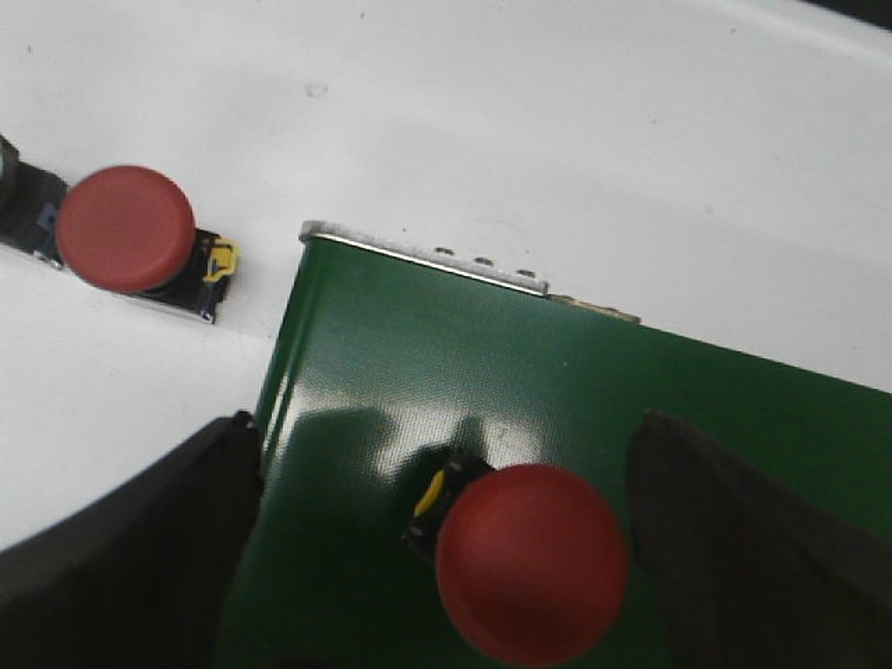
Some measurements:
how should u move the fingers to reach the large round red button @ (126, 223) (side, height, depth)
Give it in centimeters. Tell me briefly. Looks like 9.3 cm left, 2.3 cm up and 10.4 cm forward.
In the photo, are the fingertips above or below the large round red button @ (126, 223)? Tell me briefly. The fingertips appear below the large round red button @ (126, 223) in the photo.
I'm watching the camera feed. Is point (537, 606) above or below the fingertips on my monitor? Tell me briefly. In the picture, point (537, 606) is below the fingertips.
